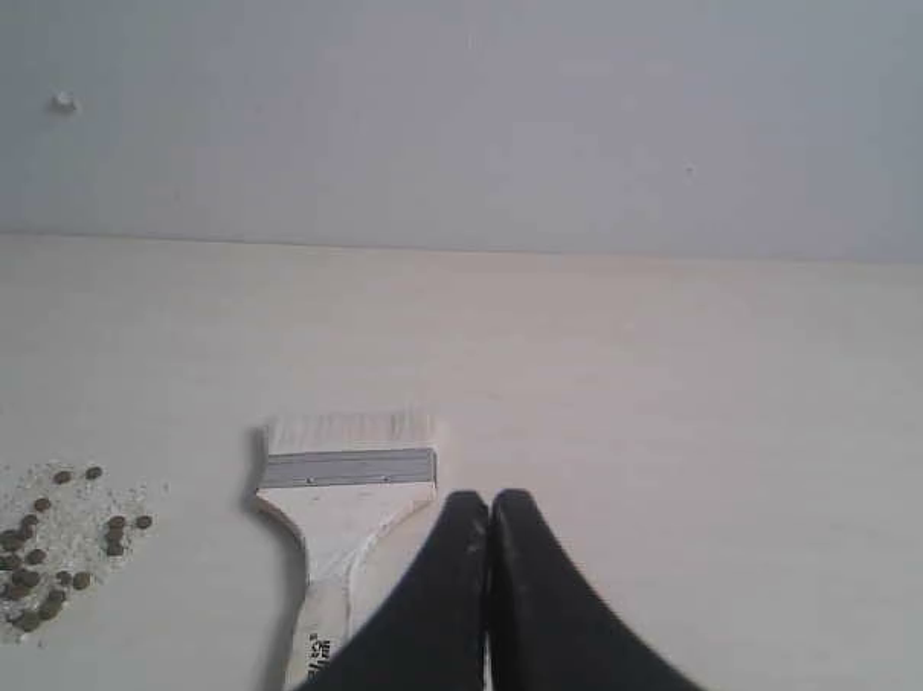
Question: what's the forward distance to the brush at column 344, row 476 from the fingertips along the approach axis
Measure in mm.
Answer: 267 mm

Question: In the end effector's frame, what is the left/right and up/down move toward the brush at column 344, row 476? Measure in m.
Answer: left 0.078 m, down 0.147 m

